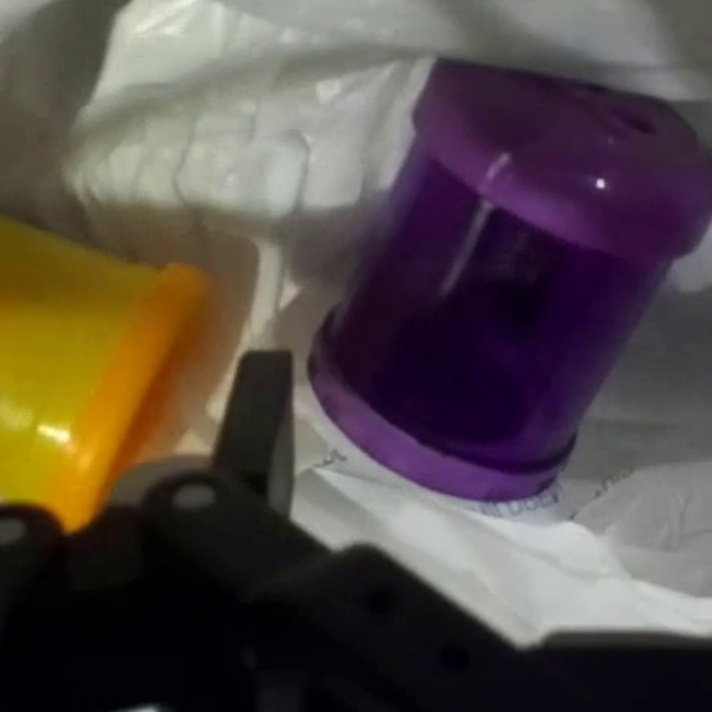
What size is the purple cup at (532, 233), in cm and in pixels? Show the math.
Real span ≈ 6.3 cm
Edge pixels: (425, 486), (595, 87)
Apparent span = √((595 - 425)² + (486 - 87)²) = 434 px
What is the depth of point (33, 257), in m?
0.170
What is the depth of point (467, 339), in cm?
15.9
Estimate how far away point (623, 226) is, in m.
0.142
